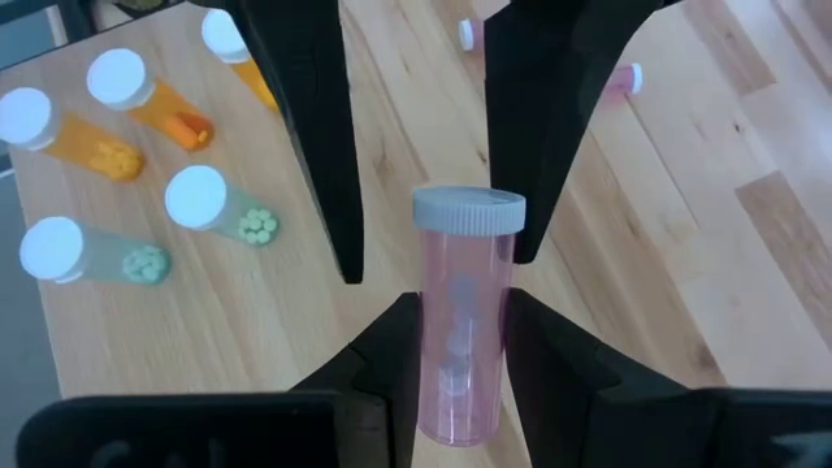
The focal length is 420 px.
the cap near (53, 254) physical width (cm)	2.6
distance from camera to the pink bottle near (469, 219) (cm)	8.6
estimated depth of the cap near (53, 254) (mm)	169
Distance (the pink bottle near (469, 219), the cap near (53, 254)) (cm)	18.0
